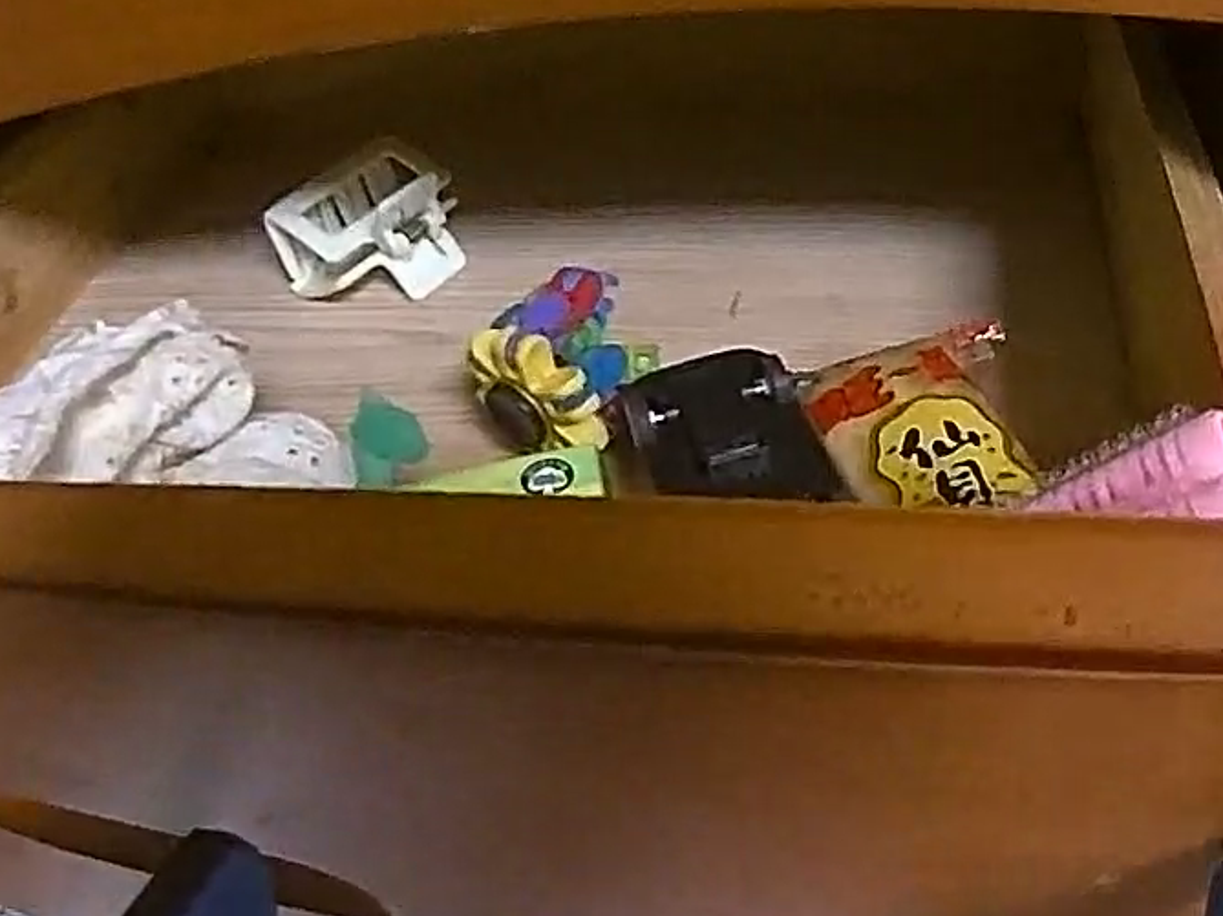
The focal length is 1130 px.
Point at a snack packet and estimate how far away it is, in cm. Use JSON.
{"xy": [922, 432], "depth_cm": 22.2}
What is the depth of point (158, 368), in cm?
24.1
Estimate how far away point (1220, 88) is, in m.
0.206
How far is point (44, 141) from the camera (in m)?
0.328
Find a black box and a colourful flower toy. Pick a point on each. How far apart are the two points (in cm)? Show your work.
Black box: at (721, 423), depth: about 23.1 cm
Colourful flower toy: at (551, 368), depth: about 23.8 cm
Difference in the image plane: about 3.9 cm
Depth difference = 23.8 - 23.1 = 0.7 cm
Straight-line distance = sqrt(difference in the image plane^2 + depth difference^2) = sqrt(3.9^2 + 0.7^2) = 4.0 cm
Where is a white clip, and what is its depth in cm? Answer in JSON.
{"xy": [359, 225], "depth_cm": 31.0}
